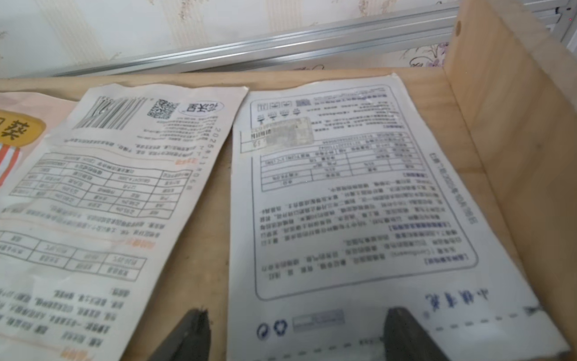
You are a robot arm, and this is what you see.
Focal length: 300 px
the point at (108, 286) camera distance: 0.124 m
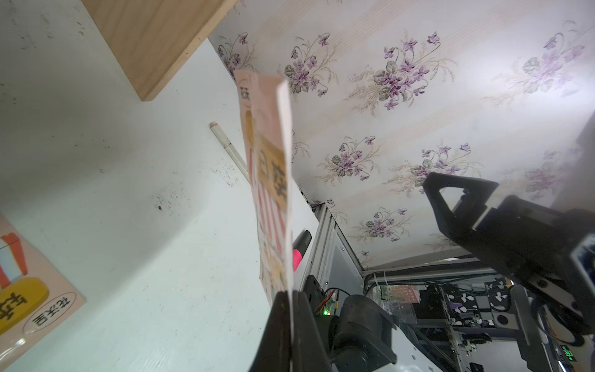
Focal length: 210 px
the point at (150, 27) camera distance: 0.221 m
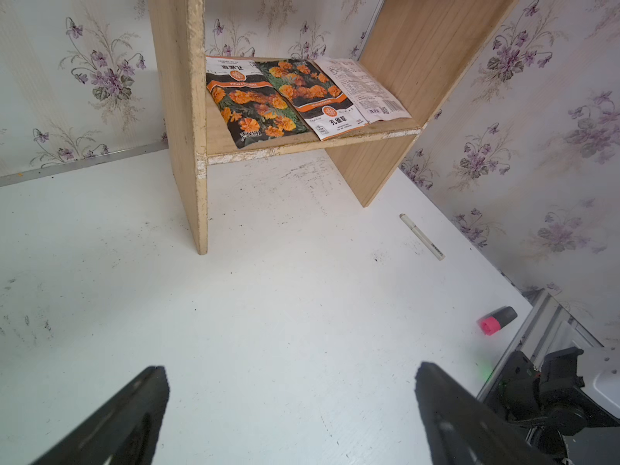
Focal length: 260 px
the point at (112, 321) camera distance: 0.355 m
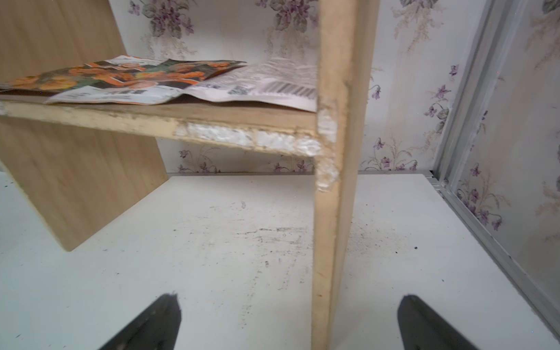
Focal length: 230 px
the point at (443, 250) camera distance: 0.312 m
